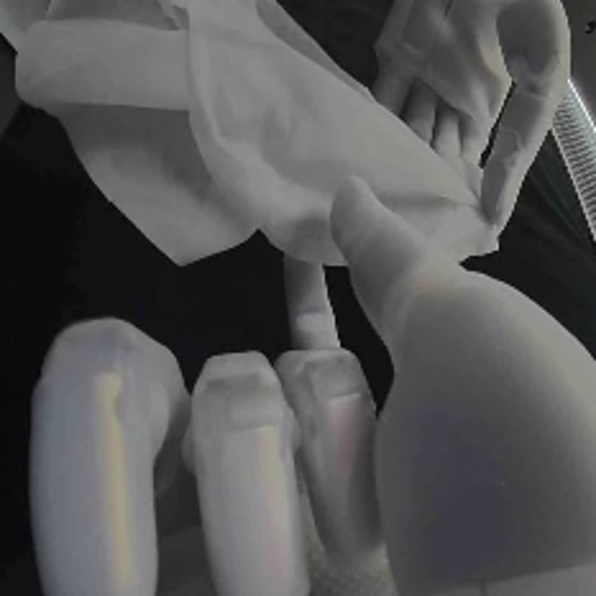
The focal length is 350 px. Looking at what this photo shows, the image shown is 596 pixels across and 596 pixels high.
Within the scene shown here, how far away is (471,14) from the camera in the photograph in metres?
0.152

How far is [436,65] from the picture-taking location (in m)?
0.173

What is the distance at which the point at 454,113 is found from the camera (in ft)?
0.588

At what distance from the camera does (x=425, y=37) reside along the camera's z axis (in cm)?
17.0

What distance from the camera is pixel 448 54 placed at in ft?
0.548

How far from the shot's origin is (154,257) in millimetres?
505

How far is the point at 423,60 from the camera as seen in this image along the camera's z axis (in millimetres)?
175

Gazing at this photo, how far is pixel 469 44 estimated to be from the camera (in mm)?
160

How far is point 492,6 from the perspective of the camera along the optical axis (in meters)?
0.146
